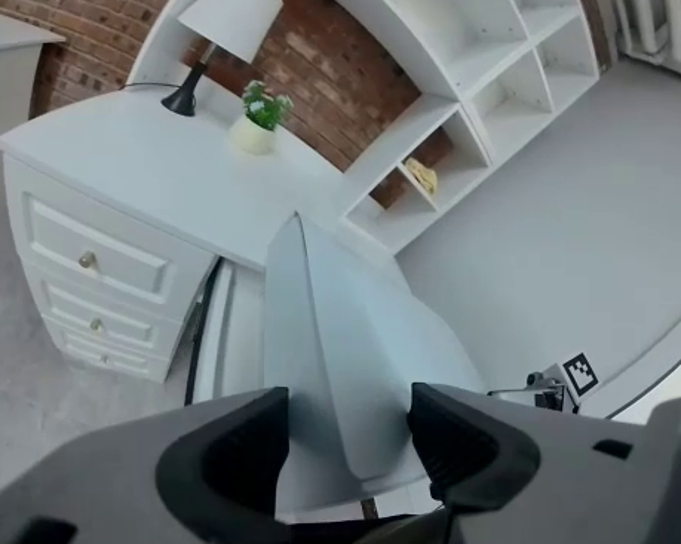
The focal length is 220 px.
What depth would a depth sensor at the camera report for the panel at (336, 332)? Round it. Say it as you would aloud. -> Eleven centimetres
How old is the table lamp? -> The photo doesn't show how old the lamp is, so I can't tell.
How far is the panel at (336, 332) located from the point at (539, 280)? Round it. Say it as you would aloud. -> Ninety-five centimetres
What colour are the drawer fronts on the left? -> The drawer fronts are white.
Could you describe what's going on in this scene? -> A gripper with dark fingertips is in the foreground, with a large, smooth, pale object between its fingers. Behind it are a desk with drawers, a lamp and a potted plant, along with some mostly empty shelves. A brick wall and a plain wall form the background.
